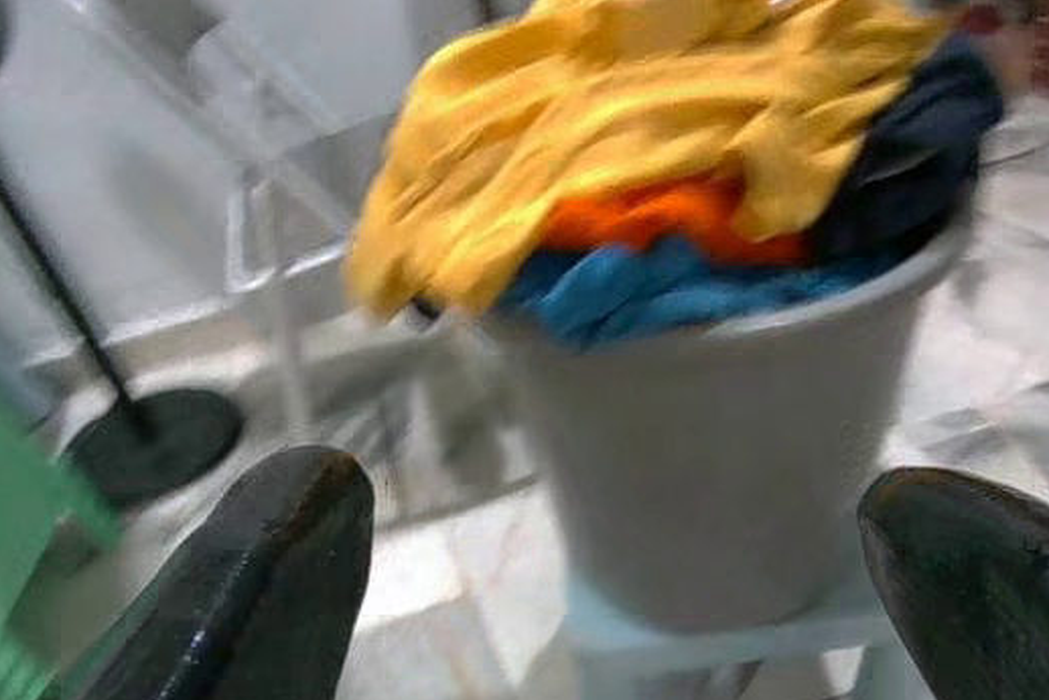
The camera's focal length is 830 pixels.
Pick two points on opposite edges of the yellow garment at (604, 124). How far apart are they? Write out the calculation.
Real span ≈ 33.0 cm
Opposite edges: (377, 182), (935, 41)
Span in the image = √((935 - 377)² + (182 - 41)²) = 576 px
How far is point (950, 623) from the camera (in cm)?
8.5
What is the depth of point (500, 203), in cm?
39.3
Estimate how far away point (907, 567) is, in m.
0.094
